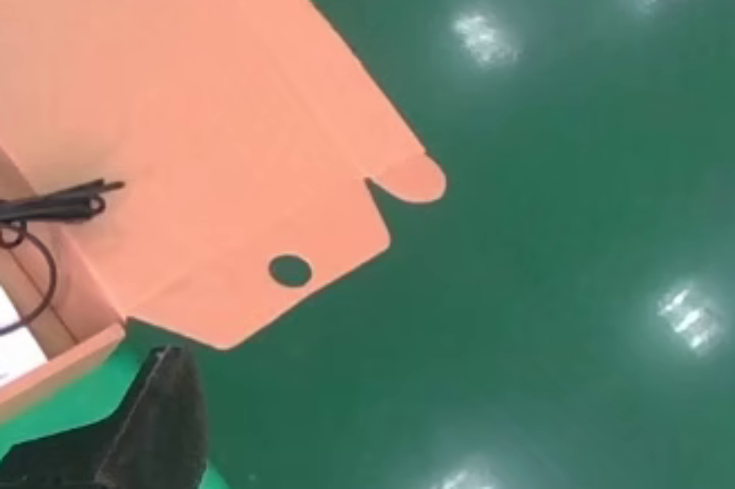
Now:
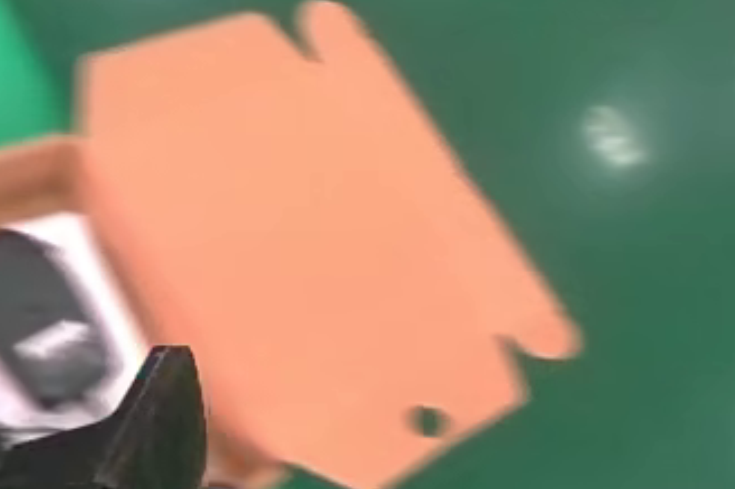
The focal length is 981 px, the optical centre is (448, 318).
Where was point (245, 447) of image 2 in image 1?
[73, 297]
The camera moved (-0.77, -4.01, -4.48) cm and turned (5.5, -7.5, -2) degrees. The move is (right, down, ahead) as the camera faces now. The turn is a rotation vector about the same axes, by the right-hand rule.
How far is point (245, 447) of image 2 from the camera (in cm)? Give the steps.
Same point in image 1: (73, 297)
Lens distortion: small
With the camera's turn undone = (73, 297) rotated by (-5.5, 7.5, 2) degrees = (213, 380)
Disparity in y = 380 - 447 = -67 px
Pixels from centre = 380 - 318 = 62 px
Depth = (focal length * move down - pixels from centre * move ahead) / disparity = (981 * (-4.01) - 62 * (-4.48)) / (-67) = (-3933.81 - (-277.76)) / (-67) = -3656.05 / (-67) = 54.6 cm
